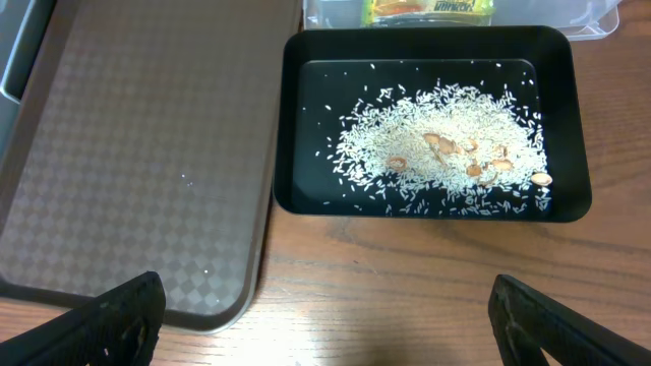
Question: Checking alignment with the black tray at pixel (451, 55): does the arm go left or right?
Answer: right

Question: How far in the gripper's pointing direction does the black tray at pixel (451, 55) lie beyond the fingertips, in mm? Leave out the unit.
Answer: 298

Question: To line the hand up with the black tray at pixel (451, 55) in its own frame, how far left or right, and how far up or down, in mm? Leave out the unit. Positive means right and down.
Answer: [133, -49]

